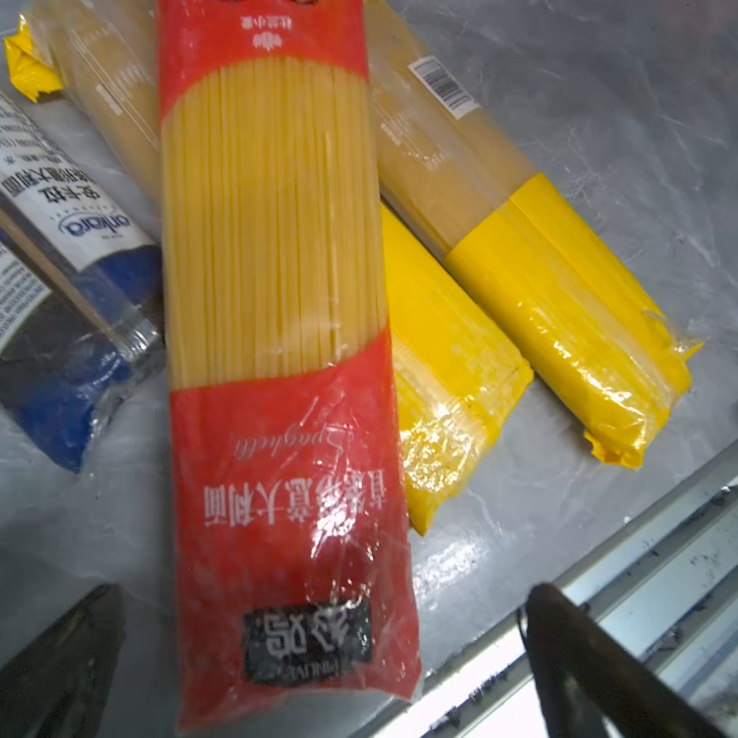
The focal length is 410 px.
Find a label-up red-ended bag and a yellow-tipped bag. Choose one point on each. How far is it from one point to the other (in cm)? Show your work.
Label-up red-ended bag: pixel (291, 534), depth ≈ 12.1 cm
Yellow-tipped bag: pixel (78, 50), depth ≈ 16.7 cm
Offset across the image ≈ 19.0 cm
Depth offset = 16.7 - 12.1 = 4.6 cm
Straight-line distance = sqrt(offset across the image^2 + depth offset^2) = sqrt(19.0^2 + 4.6^2) = 19.5 cm
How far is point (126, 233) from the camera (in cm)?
16.2
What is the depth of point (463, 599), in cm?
17.5
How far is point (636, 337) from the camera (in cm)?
19.7
